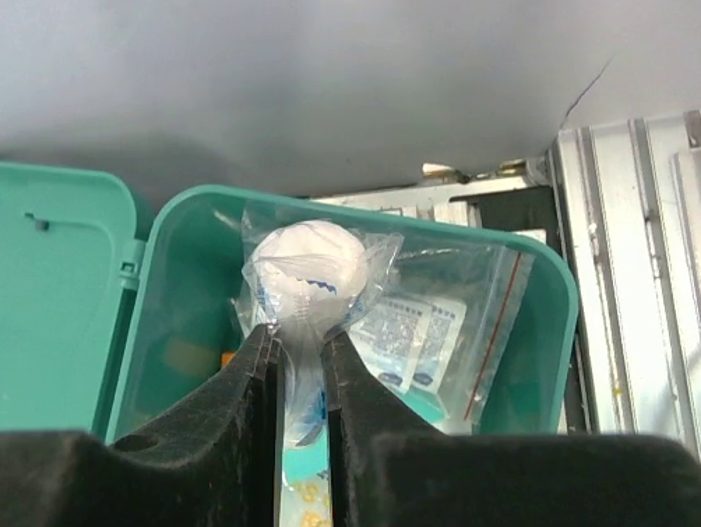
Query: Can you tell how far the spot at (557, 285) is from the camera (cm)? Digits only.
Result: 19.2
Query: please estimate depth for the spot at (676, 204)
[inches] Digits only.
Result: 12.2
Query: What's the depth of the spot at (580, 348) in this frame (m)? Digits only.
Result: 0.309
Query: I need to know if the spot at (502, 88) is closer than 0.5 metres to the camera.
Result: Yep
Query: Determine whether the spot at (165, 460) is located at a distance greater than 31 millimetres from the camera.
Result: Yep
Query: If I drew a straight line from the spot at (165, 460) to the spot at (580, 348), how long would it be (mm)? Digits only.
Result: 288
